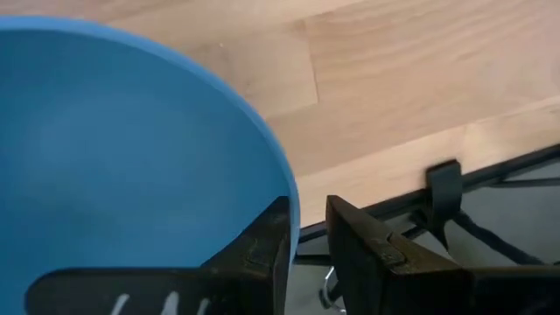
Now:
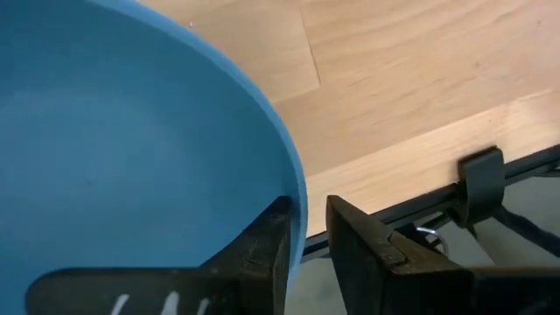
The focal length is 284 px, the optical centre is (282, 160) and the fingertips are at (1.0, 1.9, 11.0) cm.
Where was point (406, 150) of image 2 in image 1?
[383, 159]
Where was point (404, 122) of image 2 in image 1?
[383, 135]
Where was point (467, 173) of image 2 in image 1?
[433, 181]
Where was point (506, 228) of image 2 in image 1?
[463, 230]
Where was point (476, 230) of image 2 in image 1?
[439, 230]
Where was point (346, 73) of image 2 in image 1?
[340, 93]
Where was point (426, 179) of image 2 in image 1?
[398, 184]
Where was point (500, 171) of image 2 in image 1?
[459, 180]
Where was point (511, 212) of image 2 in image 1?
[468, 216]
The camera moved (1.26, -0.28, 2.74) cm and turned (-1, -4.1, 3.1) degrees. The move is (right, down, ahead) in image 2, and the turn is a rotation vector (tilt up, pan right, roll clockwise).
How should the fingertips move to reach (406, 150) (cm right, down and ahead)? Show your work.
In image 1: (383, 159)
Lens distortion: small
Corrected for the turn = (383, 159) rotated by (1, 4.1, -3.1) degrees = (406, 148)
Disparity in y = 148 - 150 = -2 px, too small to triangulate
Depth ~ 16.8 cm
Right of the camera = (x - centre x) * depth / focal length = (406 - 282) * 16.8 / 284 = 7.3 cm
Down from the camera = (y - centre y) * depth / focal length = (150 - 160) * 16.8 / 284 = -0.6 cm
From the fingertips = (right, down, depth) - fingertips = (7.3, -0.6, 16.8) - (1.0, 1.9, 11.0) = (6.3, -2.5, 5.8) cm
Is that point where the fingertips would close? no
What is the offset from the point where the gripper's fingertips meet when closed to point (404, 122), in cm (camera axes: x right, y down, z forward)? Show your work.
In image 1: (383, 135)
Lens distortion: small
Corrected for the turn = (383, 135) rotated by (1, 4.1, -3.1) degrees = (405, 123)
Disparity in x = 405 - 404 = 1 px, too small to triangulate
Depth ~ 15.9 cm
Right of the camera = (x - centre x) * depth / focal length = (404 - 282) * 15.9 / 284 = 6.8 cm
Down from the camera = (y - centre y) * depth / focal length = (122 - 160) * 15.9 / 284 = -2.1 cm
From the fingertips = (right, down, depth) - fingertips = (6.8, -2.1, 15.9) - (1.0, 1.9, 11.0) = (5.8, -4.0, 4.9) cm
Is that point where the fingertips would close? no
